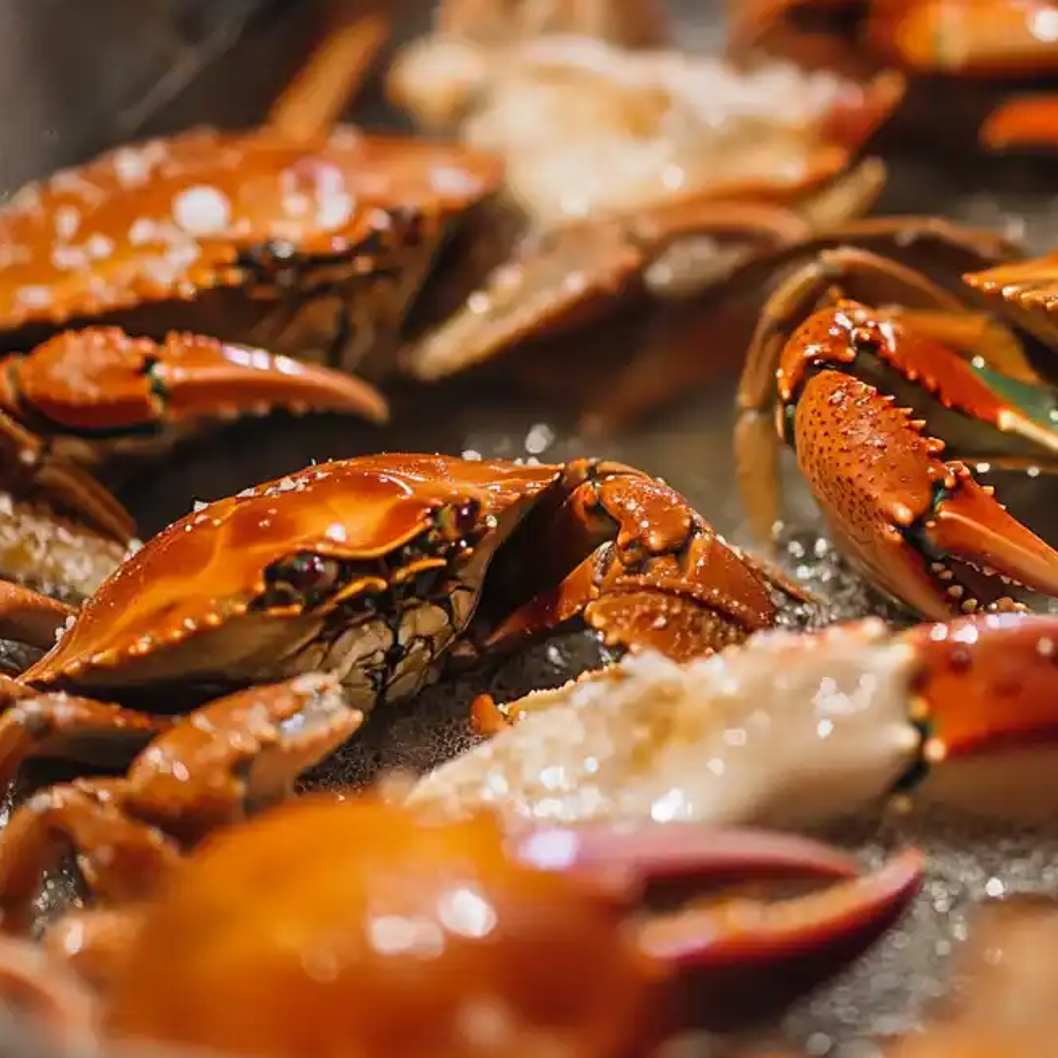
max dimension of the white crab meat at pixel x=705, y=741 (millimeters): 63
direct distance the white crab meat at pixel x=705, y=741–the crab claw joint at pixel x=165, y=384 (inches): 5.0
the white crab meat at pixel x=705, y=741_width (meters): 0.020
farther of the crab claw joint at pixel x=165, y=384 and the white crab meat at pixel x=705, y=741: crab claw joint
